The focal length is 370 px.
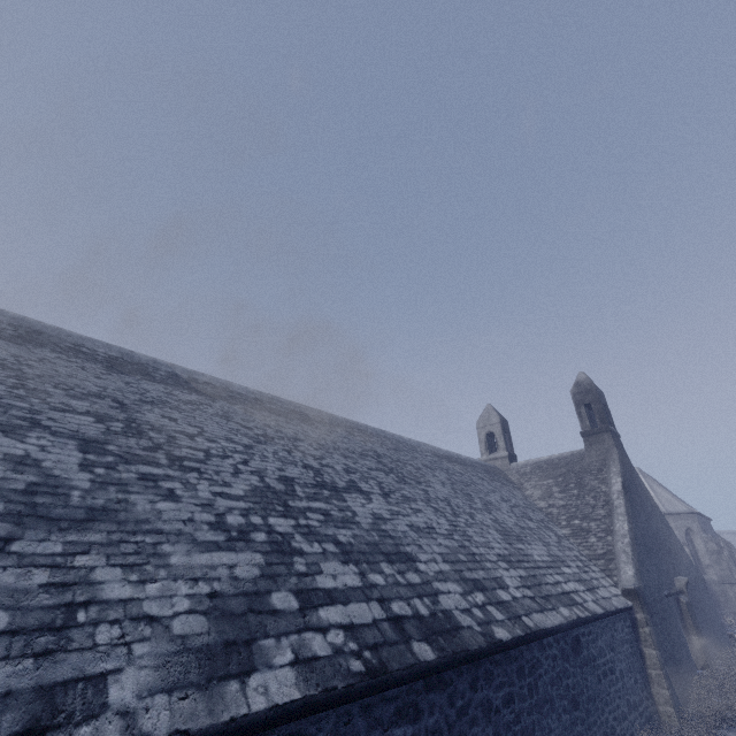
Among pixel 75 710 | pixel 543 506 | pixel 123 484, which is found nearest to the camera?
pixel 75 710

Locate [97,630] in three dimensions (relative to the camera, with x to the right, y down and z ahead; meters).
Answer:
(-2.29, 2.22, 3.11)

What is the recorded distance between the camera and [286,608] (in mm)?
4312

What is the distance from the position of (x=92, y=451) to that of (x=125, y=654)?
3.34 metres

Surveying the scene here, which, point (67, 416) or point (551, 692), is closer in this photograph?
point (67, 416)

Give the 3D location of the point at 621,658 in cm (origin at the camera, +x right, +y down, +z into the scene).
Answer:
(644, 737, 934)

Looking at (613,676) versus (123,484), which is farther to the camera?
(613,676)

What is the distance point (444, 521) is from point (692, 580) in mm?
17355

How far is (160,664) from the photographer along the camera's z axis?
3.11 meters

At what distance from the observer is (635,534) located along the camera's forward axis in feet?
43.6

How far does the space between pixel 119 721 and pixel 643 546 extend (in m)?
16.8

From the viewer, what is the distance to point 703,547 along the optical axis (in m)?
31.0

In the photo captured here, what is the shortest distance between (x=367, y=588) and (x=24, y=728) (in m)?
3.86

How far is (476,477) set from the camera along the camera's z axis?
16250 millimetres

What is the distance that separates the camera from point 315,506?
6.95 meters

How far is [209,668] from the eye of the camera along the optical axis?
10.7 ft

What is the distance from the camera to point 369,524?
725 centimetres

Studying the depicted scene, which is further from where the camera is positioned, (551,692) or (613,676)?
(613,676)

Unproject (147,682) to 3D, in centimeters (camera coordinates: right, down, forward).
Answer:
(-176, 251, 293)

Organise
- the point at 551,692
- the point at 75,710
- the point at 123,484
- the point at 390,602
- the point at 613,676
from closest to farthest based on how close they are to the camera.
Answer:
1. the point at 75,710
2. the point at 123,484
3. the point at 390,602
4. the point at 551,692
5. the point at 613,676

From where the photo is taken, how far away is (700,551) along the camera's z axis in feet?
102

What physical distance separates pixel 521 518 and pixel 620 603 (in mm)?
3716

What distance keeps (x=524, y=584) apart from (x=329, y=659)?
611cm
